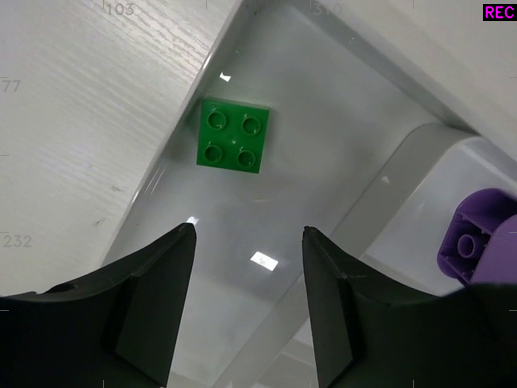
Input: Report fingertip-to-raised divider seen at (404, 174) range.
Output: The gap is 8.4 centimetres.
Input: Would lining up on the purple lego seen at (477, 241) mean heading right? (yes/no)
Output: Yes.
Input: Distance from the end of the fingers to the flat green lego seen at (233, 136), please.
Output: Roughly 4.6 centimetres.
